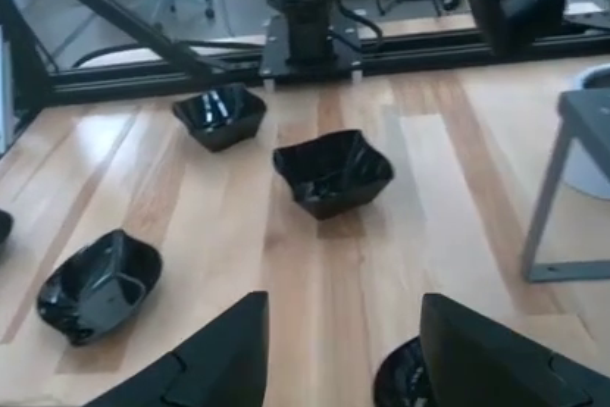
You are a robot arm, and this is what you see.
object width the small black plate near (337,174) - 3.3 in
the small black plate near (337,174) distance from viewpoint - 17.2 in
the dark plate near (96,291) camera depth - 13.1 in
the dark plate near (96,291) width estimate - 3.4 in
